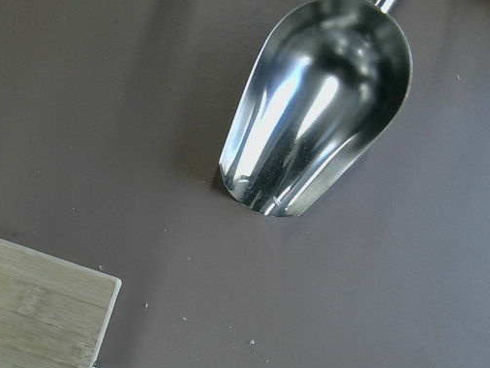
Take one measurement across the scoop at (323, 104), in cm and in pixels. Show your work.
Real size ≈ 9.4 cm
Edge pixels: (252, 69), (380, 132)
Size in the image = √((380 - 252)² + (132 - 69)²) = 143 px
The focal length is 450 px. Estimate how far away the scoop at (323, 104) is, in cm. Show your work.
Depth = focal length × real size / size in the image = 450 × 9.4 / 143 = 29.6 cm
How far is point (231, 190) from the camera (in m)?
0.316
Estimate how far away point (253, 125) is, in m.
0.302
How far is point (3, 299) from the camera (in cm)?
30.4
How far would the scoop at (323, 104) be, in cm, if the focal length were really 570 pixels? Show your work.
Depth = focal length × real size / size in the image = 570 × 9.4 / 143 = 37.5 cm
